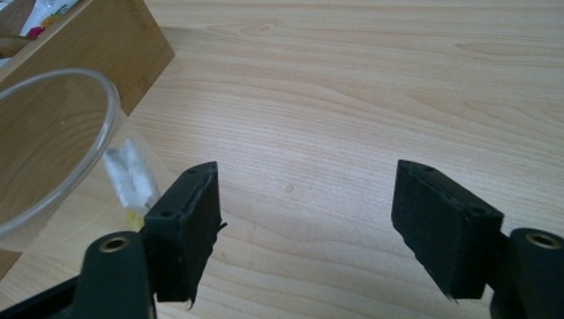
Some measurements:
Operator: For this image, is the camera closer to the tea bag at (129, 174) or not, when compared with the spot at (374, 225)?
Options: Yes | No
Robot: Yes
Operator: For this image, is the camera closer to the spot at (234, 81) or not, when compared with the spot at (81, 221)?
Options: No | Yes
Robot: No
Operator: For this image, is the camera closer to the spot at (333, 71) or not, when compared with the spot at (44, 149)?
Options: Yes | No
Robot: No
